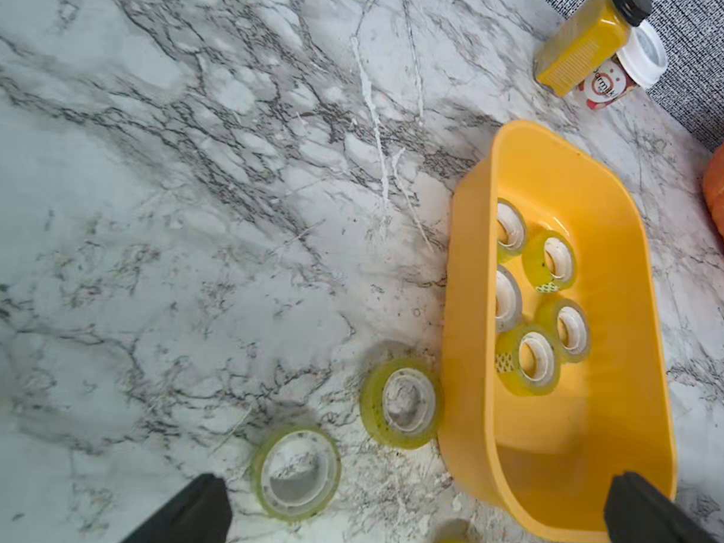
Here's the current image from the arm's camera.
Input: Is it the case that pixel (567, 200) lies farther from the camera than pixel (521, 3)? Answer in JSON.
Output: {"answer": false}
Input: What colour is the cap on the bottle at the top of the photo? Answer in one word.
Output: Black
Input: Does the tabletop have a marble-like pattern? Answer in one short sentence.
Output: Yes, the tabletop has a marble-like pattern.
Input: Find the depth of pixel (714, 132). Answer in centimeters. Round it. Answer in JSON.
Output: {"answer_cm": 56}
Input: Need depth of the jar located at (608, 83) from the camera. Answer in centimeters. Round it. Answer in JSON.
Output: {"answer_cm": 38}
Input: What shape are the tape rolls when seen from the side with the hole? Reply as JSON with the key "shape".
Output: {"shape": "ring"}
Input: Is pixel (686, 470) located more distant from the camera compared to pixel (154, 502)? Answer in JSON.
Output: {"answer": true}
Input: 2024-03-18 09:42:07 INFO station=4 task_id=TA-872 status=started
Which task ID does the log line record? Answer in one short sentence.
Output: The task ID is TA-872.
